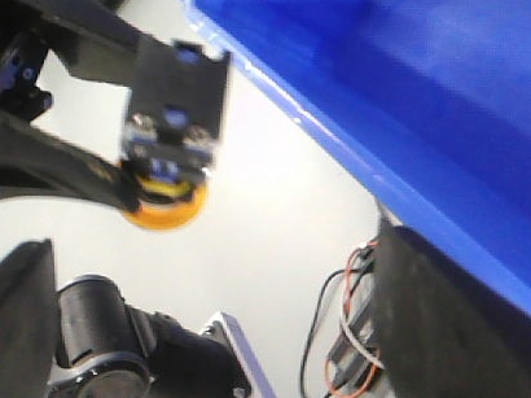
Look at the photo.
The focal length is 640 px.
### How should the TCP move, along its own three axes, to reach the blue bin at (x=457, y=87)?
right by 18.4cm / down by 8.3cm / forward by 35.3cm

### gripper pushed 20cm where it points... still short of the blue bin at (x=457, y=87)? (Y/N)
Y

